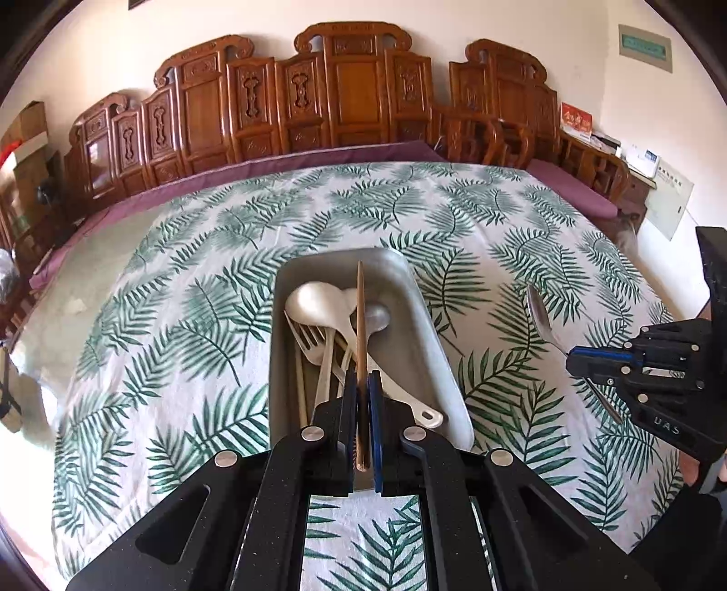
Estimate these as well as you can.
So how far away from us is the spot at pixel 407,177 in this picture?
21.0 in
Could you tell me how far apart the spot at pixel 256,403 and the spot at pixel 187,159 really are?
52.0 in
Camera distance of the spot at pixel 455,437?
6.7 in
